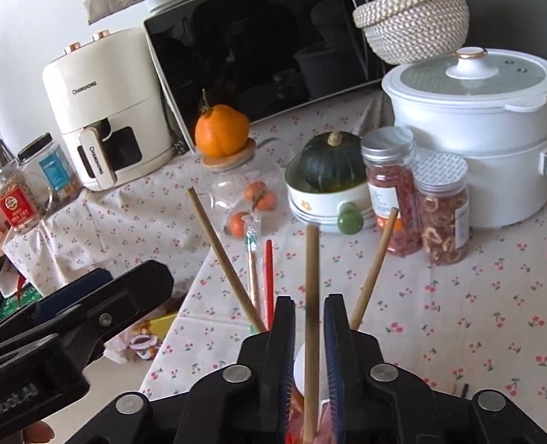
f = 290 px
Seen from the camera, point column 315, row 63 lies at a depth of 56.3 cm.
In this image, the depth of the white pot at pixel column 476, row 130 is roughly 29.6 cm.
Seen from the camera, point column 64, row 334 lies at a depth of 10.3 cm.
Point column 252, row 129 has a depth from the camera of 61.2 cm.
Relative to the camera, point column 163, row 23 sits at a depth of 46.9 cm.
